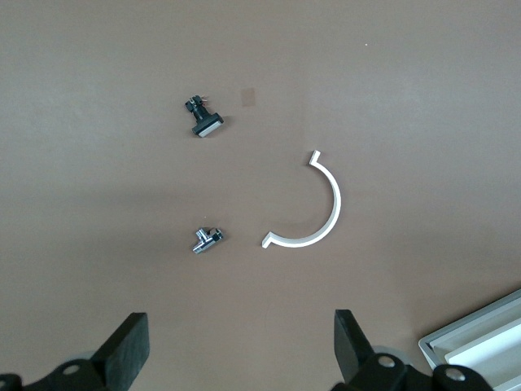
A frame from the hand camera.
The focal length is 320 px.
### Give me the fingertip distance to the white curved strip at (x=272, y=238). Answer in centimetres. A rough figure will do. Number only.
41

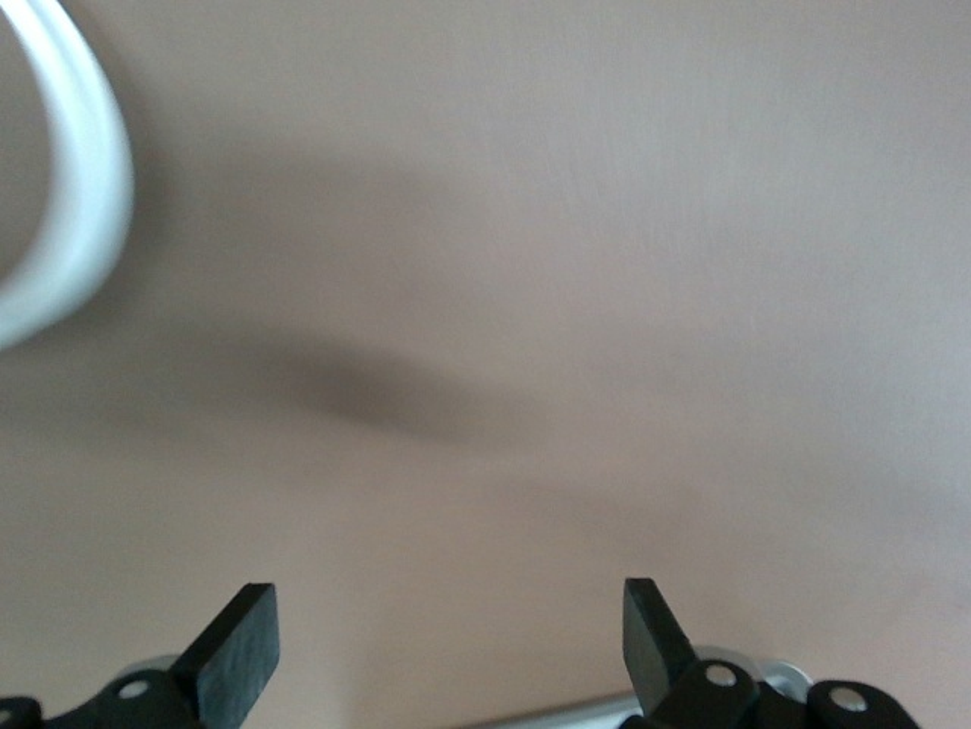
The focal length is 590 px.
### Give me the fingertip distance to the white curved strip at (x=72, y=257). Answer in centimetres. A rough figure will do. Number only.
19

